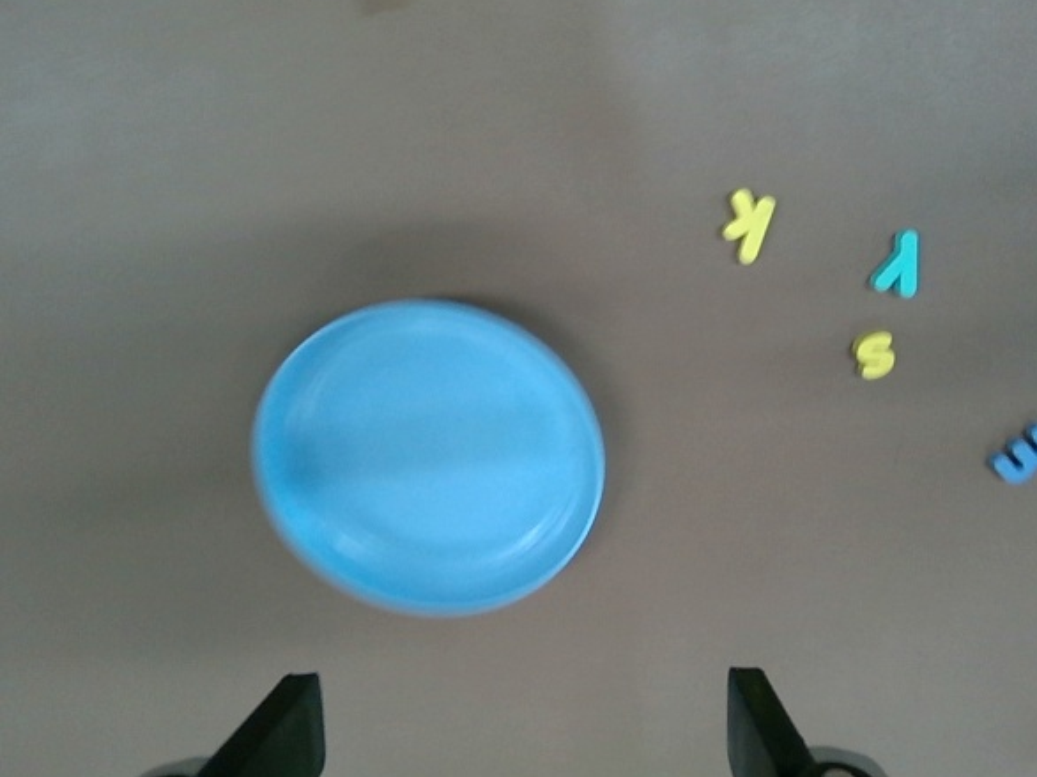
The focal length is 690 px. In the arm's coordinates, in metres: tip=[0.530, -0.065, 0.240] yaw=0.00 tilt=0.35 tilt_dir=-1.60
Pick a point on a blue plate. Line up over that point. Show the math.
Blue plate: pixel (429, 457)
Going straight down, the gripper lands at: (554, 363)
Error right in the picture ~ -0.077 m
Error up in the picture ~ -0.062 m
Picture right, in the arm's axes = (cos(yaw), sin(yaw)) = (cos(0.00), sin(0.00)) = (1.000, 0.000)
Picture up, in the arm's axes = (-sin(yaw), cos(yaw)) = (0.000, 1.000)
Move = error right * picture right + error up * picture up = -0.077 * (1.000, 0.000) + (-0.062) * (0.000, 1.000) = (-0.077, -0.062) m
Goal = tip + move = (0.530, -0.065) + (-0.077, -0.062) = (0.453, -0.127) m
Distance to move = sqrt((-0.077)**2 + (-0.062)**2) = 0.099 m
Lined up before moving (within 0.02 m)? 0.099 >= 0.02, so no
